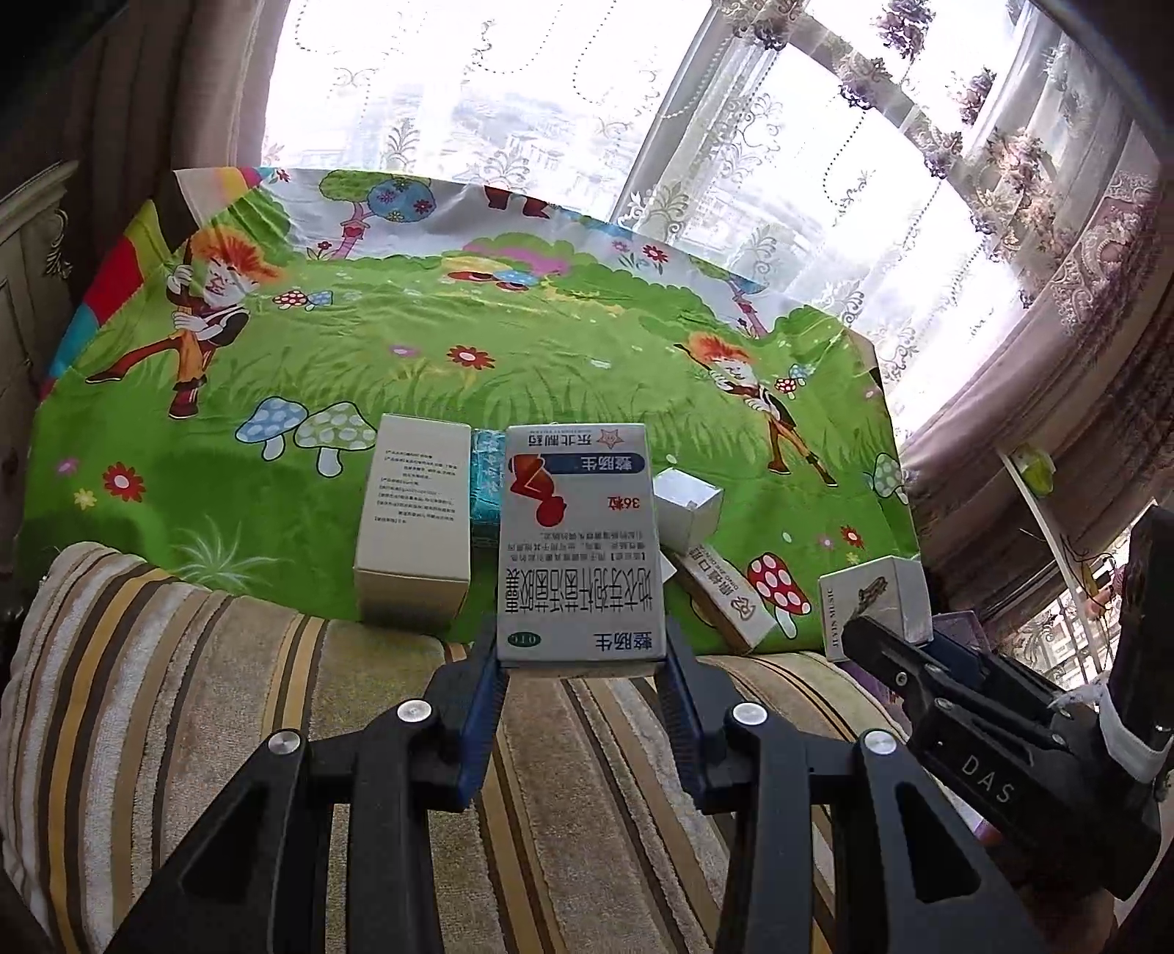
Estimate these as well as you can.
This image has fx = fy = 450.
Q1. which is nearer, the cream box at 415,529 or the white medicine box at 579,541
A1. The white medicine box is nearer the lens.

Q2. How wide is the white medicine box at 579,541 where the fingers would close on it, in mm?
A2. roughly 39 mm

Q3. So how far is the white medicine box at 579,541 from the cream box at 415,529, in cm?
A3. I'd say 10.1 cm.

